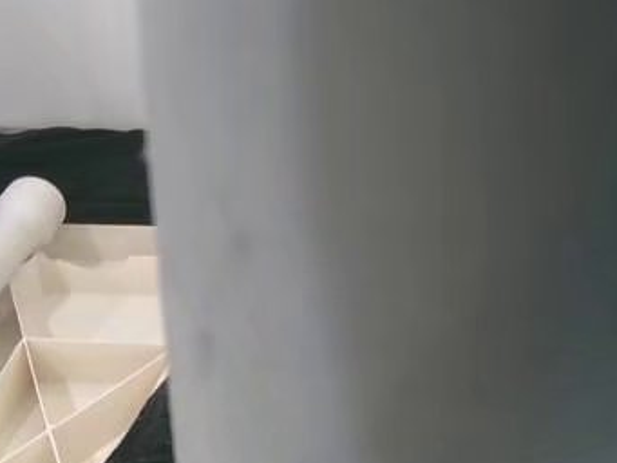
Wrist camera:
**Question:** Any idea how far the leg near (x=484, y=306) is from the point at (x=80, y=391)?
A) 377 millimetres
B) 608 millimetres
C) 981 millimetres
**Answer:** A)

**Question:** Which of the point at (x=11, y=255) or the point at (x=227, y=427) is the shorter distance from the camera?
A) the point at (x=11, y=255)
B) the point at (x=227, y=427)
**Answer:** B)

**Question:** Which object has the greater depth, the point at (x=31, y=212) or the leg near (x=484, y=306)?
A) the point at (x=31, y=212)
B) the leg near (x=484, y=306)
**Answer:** A)

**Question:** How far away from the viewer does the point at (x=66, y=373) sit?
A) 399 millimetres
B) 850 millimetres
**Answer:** A)

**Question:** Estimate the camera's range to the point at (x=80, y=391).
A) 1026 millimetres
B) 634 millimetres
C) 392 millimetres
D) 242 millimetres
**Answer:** C)

